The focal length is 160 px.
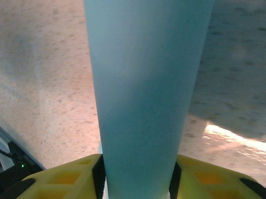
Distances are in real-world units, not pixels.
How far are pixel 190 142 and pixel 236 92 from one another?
48 mm

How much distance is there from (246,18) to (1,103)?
467mm

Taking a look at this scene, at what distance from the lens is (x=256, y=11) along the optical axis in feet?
0.254

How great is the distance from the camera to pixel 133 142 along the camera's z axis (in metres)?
0.063

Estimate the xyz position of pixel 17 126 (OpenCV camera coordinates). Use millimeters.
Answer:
(-264, 59, 365)

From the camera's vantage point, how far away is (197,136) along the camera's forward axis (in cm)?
11.7

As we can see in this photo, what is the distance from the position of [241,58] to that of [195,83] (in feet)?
0.092

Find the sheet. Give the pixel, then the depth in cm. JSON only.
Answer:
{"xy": [146, 83], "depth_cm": 5.1}

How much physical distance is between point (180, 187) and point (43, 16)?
20.4cm

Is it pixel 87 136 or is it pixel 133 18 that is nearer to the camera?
pixel 133 18

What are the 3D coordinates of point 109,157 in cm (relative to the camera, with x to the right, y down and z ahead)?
(-1.1, 2.5, 7.4)

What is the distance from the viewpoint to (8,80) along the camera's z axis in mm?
296

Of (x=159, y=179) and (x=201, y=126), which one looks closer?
(x=159, y=179)

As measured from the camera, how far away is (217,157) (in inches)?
4.47

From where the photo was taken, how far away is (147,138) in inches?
2.41

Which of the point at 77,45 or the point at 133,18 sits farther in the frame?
the point at 77,45

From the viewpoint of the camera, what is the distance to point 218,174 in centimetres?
6.6

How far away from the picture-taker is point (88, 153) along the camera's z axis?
0.706 ft
